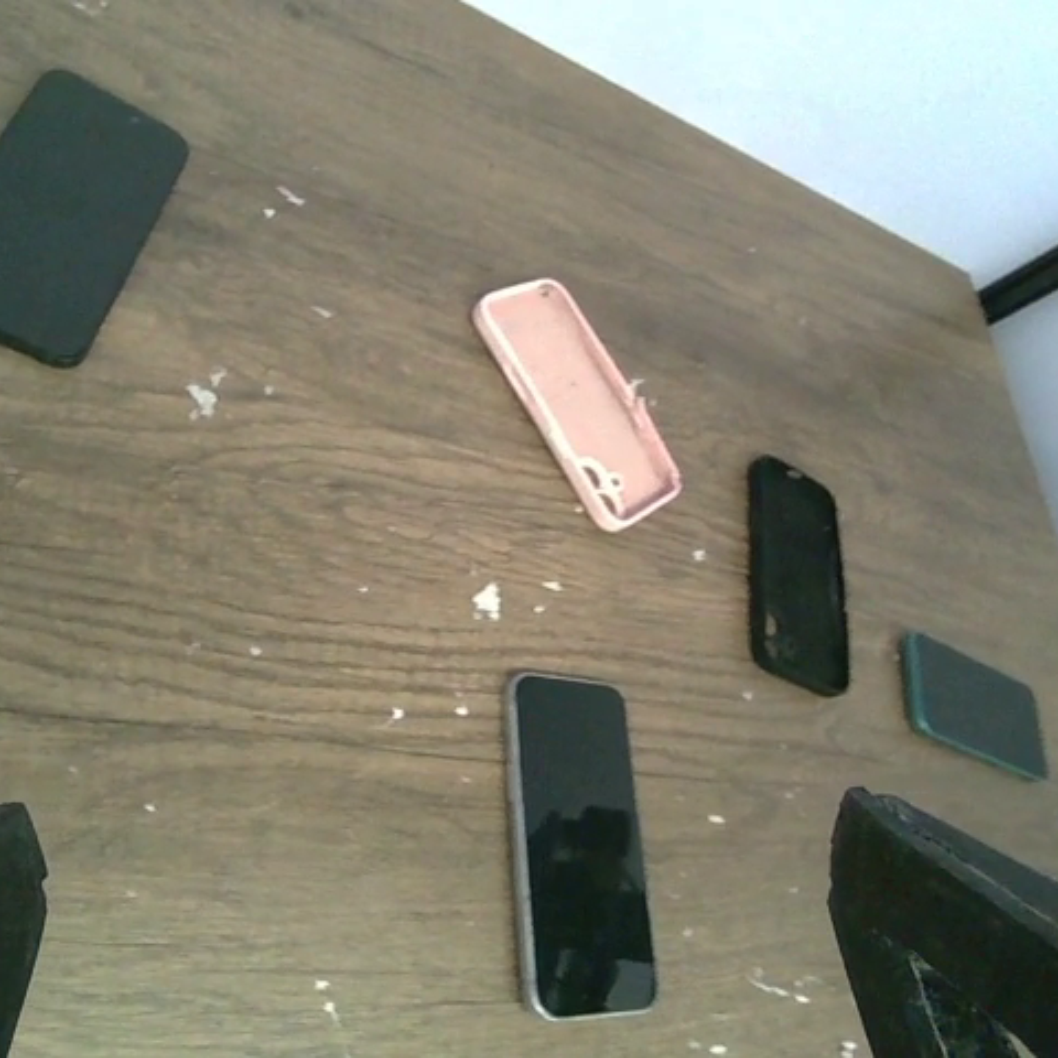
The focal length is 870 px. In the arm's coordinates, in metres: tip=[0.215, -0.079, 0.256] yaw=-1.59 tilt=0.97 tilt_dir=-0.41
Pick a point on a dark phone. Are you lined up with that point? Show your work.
Dark phone: at (27, 263)
Going straight down, the gripper lands at: (82, 909)
Error right in the image ≈ -0.063 m
Error up in the image ≈ 0.246 m
Image right, in the arm's axes = (cos(yaw), sin(yaw)) = (cos(-1.59), sin(-1.59)) = (-0.019, -1.000)
Image up, in the arm's axes = (-sin(yaw), cos(yaw)) = (1.000, -0.019)
Move = error right × image right + error up × image up = -0.063 × (-0.019, -1.000) + 0.246 × (1.000, -0.019) = (0.247, 0.058) m
New position = tip + move = (0.215, -0.079) + (0.247, 0.058) = (0.462, -0.021) m
Length of the move = √(0.247² + 0.058²) = 0.254 m
Lined up (within 0.02 m)? 0.254 ≥ 0.02, so no
